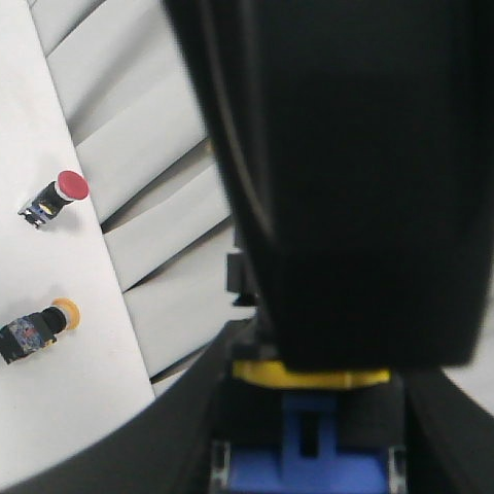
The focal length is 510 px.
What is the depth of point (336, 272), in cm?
6.5
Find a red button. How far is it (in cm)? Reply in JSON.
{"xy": [72, 184], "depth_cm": 60.0}
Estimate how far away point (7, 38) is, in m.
0.741
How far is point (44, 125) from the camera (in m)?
0.723
